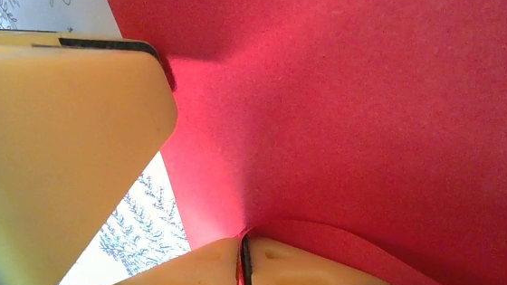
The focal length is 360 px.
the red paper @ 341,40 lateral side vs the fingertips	right
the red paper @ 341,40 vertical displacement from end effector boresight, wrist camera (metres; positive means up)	0.059
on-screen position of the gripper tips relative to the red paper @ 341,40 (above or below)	below
